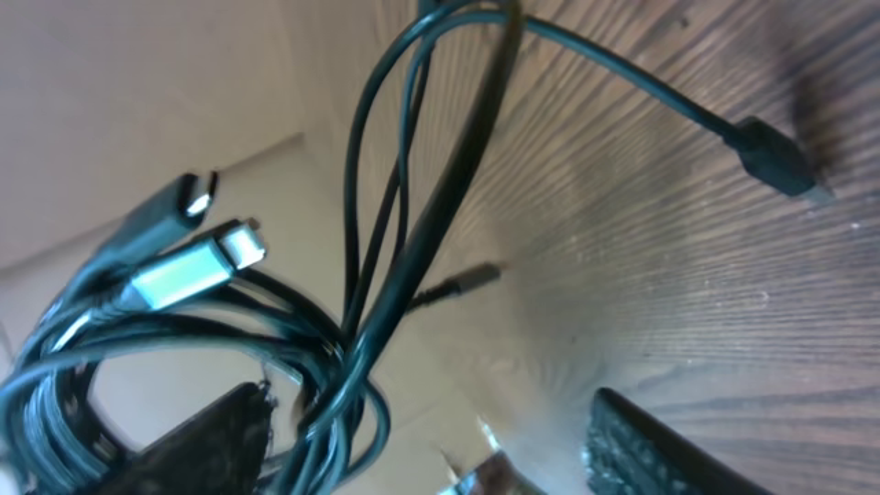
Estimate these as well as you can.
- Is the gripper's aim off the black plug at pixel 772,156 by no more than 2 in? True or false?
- false
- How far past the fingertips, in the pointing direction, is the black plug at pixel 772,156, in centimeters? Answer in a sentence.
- In the pointing direction, the distance still to close between the jaws and the black plug at pixel 772,156 is 4.4 cm.
